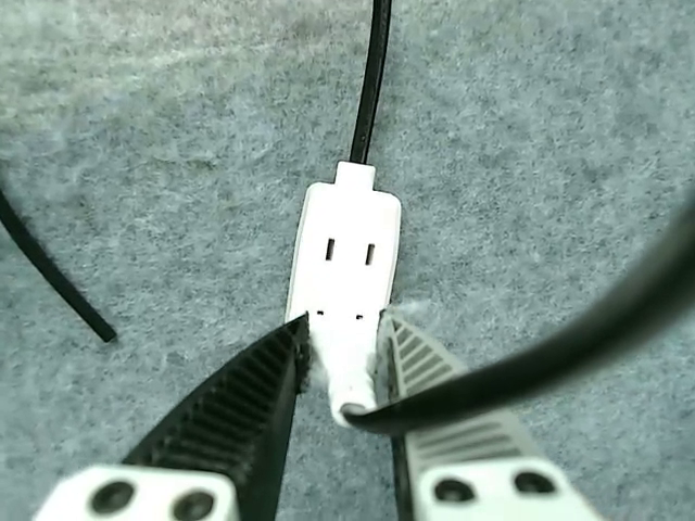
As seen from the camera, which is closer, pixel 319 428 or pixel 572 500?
pixel 572 500

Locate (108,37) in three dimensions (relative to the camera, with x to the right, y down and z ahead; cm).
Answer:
(-7.0, -6.5, 14.3)

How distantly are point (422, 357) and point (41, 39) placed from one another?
138 millimetres

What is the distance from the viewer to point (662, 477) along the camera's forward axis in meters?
0.201

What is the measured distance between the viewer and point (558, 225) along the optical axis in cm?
17.7

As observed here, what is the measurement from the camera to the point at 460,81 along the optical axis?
0.162m

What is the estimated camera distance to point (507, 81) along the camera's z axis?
16.5cm

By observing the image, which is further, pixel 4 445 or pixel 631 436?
pixel 631 436

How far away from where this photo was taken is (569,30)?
0.547 feet

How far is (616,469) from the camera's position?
7.78 inches

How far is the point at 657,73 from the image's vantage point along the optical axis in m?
0.175

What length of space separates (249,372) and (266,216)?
0.065 meters

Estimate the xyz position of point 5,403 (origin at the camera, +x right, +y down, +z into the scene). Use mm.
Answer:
(-107, 44, 153)

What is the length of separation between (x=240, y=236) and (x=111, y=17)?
0.238 ft

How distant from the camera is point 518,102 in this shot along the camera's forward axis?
0.548ft

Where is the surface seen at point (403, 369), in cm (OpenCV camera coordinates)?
(1.2, 2.4, 11.0)

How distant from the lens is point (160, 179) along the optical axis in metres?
0.151

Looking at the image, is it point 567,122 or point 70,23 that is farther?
point 567,122

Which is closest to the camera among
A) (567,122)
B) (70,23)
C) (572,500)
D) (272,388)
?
(572,500)

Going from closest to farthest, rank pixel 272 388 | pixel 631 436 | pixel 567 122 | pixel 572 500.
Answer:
pixel 572 500
pixel 272 388
pixel 567 122
pixel 631 436

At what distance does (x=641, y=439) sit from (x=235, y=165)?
0.189m

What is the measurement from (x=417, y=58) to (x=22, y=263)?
138 millimetres

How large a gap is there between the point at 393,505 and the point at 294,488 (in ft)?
0.124
